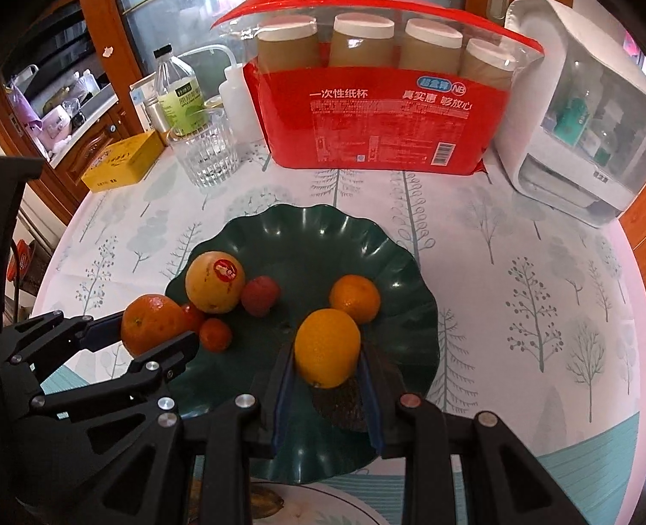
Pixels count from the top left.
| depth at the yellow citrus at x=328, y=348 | 10 cm |
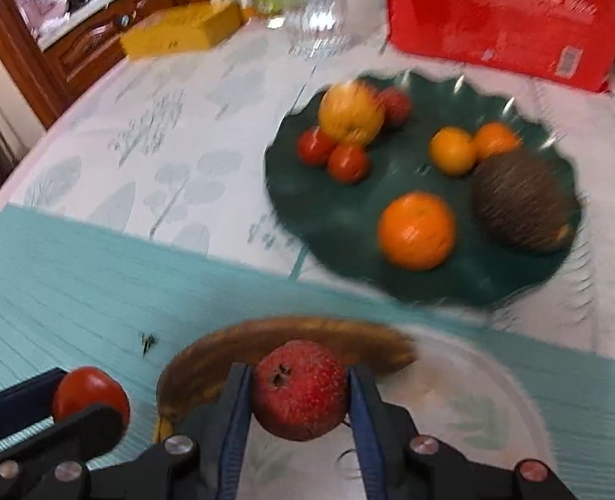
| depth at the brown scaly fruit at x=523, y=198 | 19 cm |
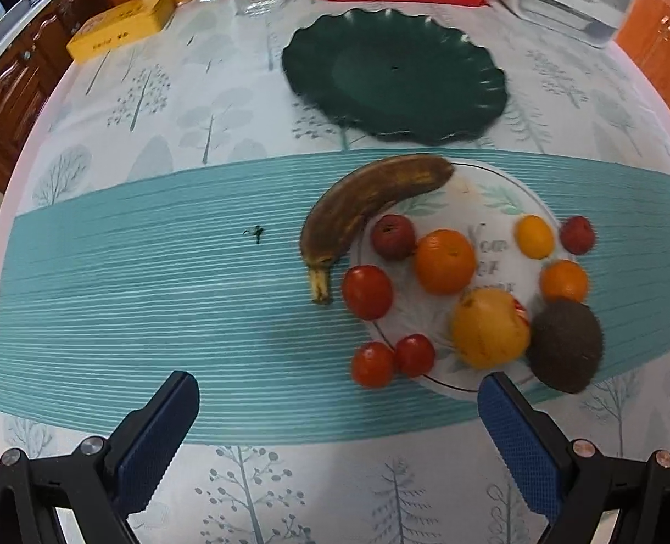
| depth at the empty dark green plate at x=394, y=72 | 31 cm |
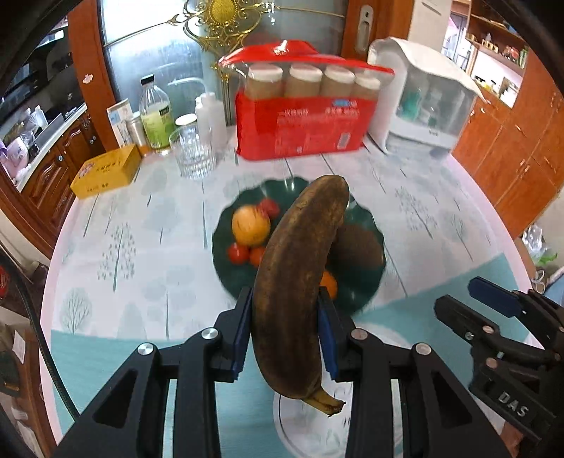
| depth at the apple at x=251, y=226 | 27 cm |
